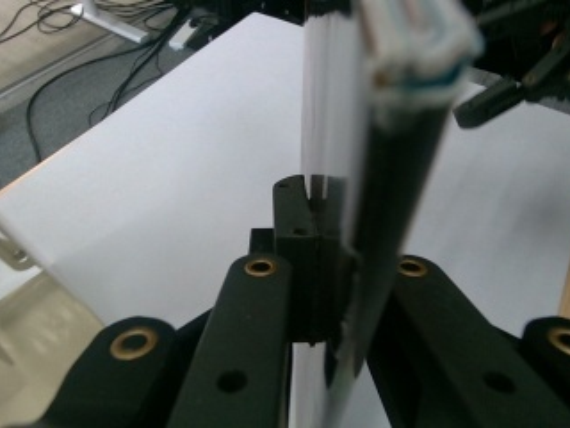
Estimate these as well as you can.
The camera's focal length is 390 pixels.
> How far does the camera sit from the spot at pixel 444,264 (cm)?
Approximately 34.1 cm.
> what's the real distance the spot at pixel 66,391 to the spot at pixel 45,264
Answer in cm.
Somewhere around 34.8 cm.
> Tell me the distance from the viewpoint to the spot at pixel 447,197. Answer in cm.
Estimated at 38.7 cm.
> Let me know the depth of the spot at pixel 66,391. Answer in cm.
Its depth is about 5.1 cm.
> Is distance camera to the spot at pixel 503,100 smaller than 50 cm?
Yes.
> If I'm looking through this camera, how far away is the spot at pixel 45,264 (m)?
Estimated at 0.345 m.
